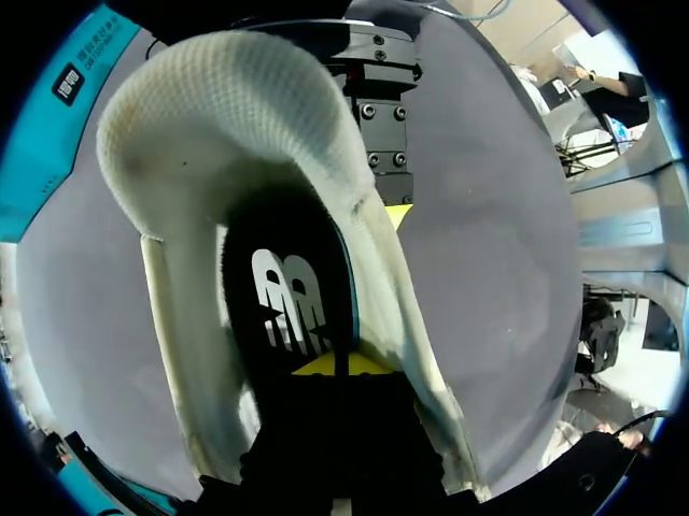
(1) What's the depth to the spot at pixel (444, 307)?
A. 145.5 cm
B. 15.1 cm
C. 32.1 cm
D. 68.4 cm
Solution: B.
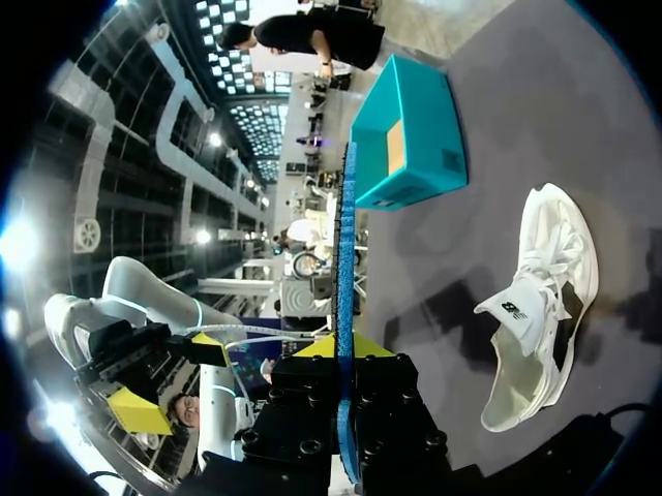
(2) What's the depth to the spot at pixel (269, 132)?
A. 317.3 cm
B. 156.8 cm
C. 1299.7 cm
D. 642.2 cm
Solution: D.
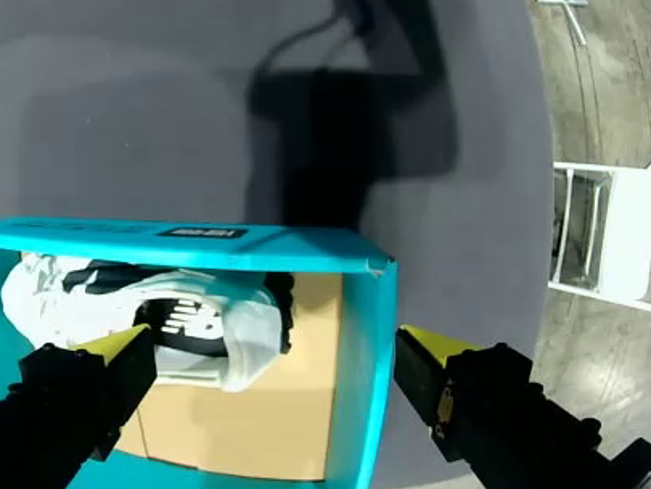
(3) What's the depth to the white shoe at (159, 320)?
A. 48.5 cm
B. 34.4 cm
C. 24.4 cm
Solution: C.
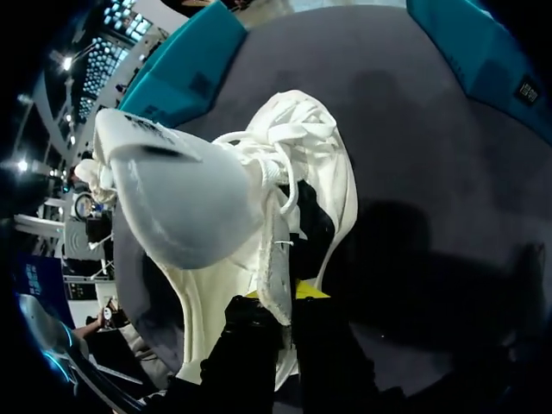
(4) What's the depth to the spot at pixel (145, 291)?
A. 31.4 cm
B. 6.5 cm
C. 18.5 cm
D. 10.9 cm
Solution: A.
